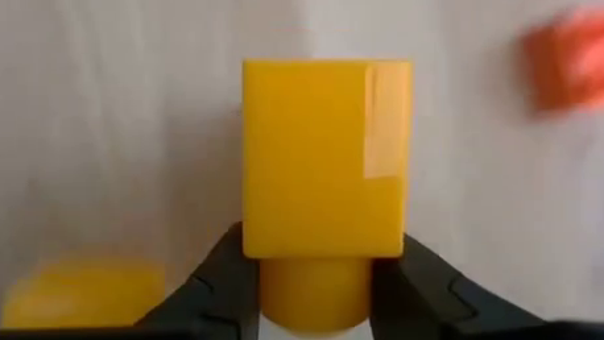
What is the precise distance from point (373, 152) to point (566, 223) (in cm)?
11.6

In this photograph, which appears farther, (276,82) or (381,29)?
(381,29)

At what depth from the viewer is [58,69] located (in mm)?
111

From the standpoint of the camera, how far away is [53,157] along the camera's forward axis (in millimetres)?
110

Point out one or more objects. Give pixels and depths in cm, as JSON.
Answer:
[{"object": "yellow block", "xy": [326, 157], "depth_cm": 7.8}]

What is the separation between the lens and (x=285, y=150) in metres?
0.078

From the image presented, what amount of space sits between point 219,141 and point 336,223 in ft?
0.183

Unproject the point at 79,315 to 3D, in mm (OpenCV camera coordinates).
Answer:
(-54, 35, 99)

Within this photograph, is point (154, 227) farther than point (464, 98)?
No

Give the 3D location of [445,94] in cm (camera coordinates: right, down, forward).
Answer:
(4.8, -2.5, 14.6)

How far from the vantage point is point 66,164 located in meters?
0.111

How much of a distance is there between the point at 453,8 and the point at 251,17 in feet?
0.231

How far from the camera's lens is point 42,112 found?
0.359 ft

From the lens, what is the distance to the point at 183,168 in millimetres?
120

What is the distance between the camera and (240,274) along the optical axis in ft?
0.243

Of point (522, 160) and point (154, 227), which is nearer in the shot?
point (154, 227)

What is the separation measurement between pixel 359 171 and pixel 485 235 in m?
0.090

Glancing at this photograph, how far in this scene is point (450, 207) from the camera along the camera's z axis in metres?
0.145
